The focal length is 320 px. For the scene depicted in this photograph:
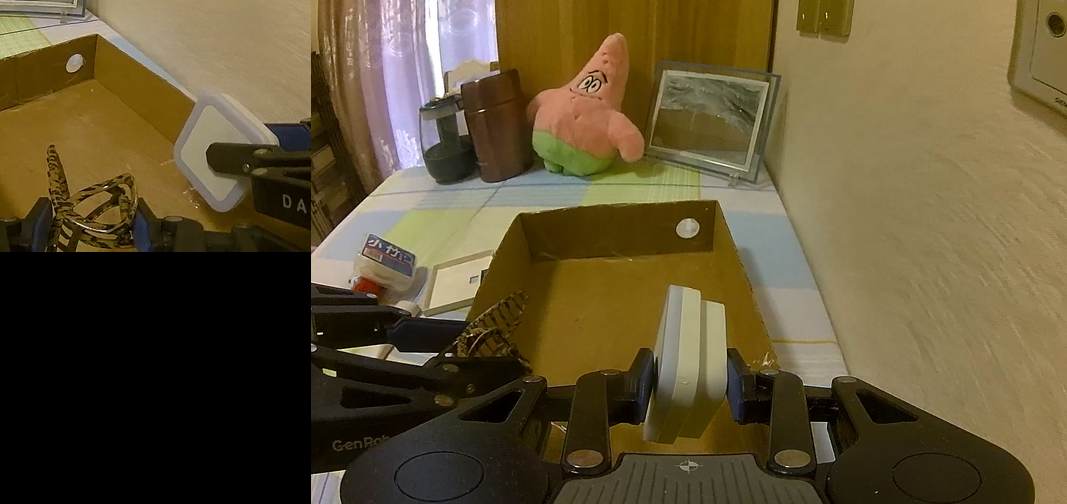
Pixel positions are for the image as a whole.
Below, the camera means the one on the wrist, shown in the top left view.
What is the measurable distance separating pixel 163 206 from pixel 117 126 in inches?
4.22

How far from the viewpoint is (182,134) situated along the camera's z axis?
0.229 meters

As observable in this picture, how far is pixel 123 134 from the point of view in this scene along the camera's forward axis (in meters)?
0.340

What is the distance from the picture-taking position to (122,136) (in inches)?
13.31

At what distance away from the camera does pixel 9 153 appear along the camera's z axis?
285 millimetres

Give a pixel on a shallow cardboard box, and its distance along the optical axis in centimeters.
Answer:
(14, 85), 31.8 centimeters

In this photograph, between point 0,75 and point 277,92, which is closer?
point 0,75

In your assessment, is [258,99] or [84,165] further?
[258,99]

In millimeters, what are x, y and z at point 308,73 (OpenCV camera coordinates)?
(156, -51, 299)

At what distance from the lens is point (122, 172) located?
11.87 inches

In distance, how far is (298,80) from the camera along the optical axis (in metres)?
0.310

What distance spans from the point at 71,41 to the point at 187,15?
0.155 meters

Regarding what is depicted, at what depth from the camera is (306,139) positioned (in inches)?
7.28

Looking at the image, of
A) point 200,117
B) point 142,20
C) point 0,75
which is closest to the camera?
point 200,117

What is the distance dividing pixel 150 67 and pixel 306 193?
0.368 m

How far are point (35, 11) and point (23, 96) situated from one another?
0.241 meters

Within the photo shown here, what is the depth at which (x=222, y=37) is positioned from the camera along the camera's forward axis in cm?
37.0

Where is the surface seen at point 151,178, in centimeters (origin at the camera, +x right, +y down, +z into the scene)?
(-0.3, 5.0, 30.5)
